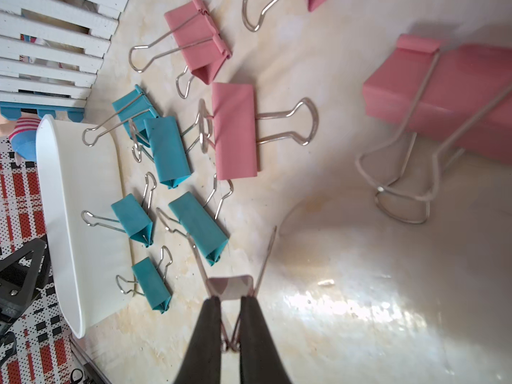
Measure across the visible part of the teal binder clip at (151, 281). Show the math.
Physical span ~ 5.3 cm
Endpoints: (139, 262), (168, 307)
Span in the image = sqrt((168 - 139)**2 + (307 - 262)**2) = 54 px
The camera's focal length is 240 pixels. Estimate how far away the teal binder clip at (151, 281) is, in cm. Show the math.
Depth = focal length * physical span / span in the image = 240 * 5.3 / 54 = 23.6 cm
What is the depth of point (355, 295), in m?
0.115
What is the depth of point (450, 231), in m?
0.088
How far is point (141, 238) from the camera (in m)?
0.253
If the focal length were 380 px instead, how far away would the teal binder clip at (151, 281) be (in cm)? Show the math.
Depth = focal length * physical span / span in the image = 380 * 5.3 / 54 = 37.3 cm
